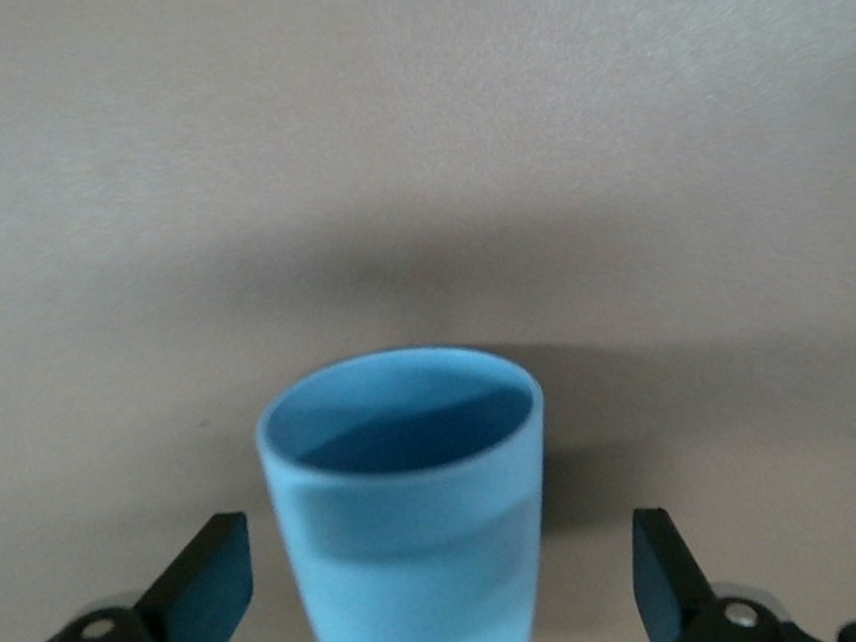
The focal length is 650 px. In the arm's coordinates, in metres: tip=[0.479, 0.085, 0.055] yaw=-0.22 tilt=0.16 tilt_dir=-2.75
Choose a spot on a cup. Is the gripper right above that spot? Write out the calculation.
Cup: pixel (401, 455)
Where the gripper would land: (443, 526)
Offset right in the image ≈ -0.022 m
Offset up in the image ≈ -0.003 m
Image right, in the arm's axes = (cos(yaw), sin(yaw)) = (cos(-0.22), sin(-0.22)) = (0.976, -0.218)
Image up, in the arm's axes = (-sin(yaw), cos(yaw)) = (0.218, 0.976)
Move = offset right × image right + offset up × image up = -0.022 × (0.976, -0.218) + (-0.003) × (0.218, 0.976) = (-0.022, 0.002) m
New position = tip + move = (0.479, 0.085) + (-0.022, 0.002) = (0.457, 0.087) m
Length of the move = √((-0.022)² + 0.002²) = 0.022 m
Lined up (within 0.02 m)? 0.022 ≥ 0.02, so no
